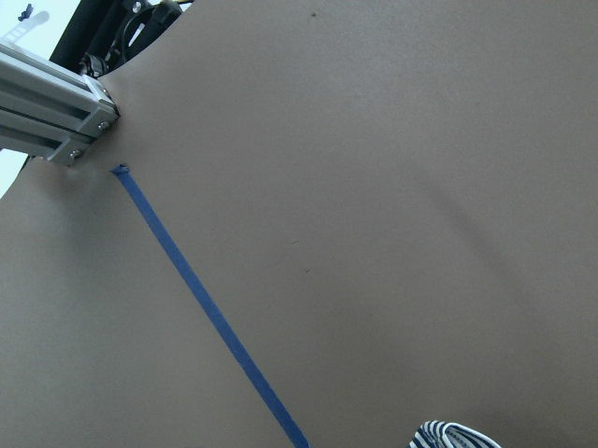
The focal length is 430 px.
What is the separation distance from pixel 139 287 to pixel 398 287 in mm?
192

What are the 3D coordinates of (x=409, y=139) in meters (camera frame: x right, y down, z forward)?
(0.070, -0.053, 0.277)

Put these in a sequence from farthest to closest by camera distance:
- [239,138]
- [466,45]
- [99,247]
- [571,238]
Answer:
[99,247] → [239,138] → [466,45] → [571,238]

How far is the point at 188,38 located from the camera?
0.33 meters

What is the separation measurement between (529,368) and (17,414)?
38.9 cm

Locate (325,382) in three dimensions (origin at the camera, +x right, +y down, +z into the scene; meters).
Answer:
(0.017, 0.104, 0.282)

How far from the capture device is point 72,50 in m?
0.41

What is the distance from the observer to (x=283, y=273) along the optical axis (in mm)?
295

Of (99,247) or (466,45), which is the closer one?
(466,45)

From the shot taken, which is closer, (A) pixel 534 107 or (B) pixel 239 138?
(A) pixel 534 107

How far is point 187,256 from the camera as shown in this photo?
31.8cm

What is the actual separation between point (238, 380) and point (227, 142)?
0.17 metres

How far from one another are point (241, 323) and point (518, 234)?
0.19 meters

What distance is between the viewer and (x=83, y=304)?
34.1 cm

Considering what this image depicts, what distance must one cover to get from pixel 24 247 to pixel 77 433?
0.16 m

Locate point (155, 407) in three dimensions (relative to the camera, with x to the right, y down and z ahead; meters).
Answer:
(-0.106, 0.136, 0.318)

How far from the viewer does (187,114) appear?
32.4 cm

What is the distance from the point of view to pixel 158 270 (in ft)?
1.06

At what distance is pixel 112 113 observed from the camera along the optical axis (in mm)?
329

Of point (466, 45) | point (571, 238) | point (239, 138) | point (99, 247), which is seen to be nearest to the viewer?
point (571, 238)

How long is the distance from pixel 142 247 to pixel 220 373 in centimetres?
11.1

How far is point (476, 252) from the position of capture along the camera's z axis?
261 mm
